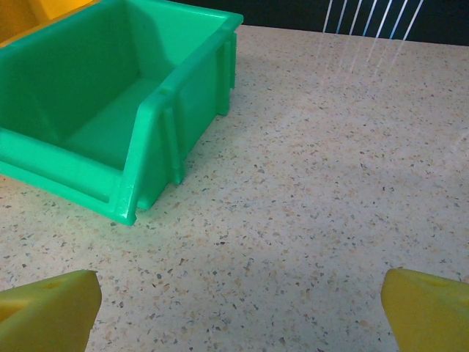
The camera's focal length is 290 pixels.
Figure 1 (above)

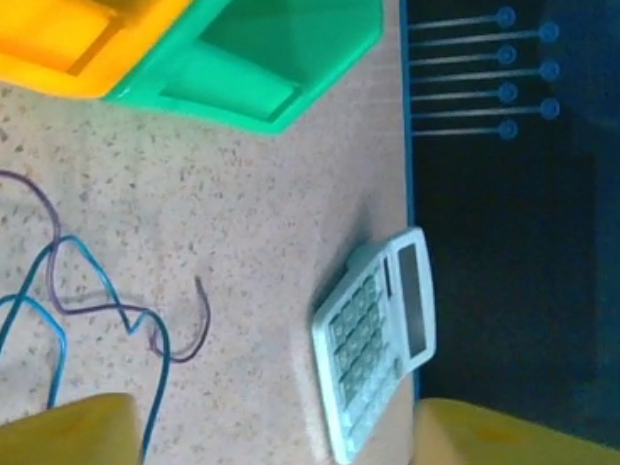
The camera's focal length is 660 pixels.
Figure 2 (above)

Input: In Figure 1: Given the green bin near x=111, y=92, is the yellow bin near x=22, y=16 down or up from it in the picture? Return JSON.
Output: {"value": "up"}
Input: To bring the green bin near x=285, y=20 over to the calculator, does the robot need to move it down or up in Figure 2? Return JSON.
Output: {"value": "down"}
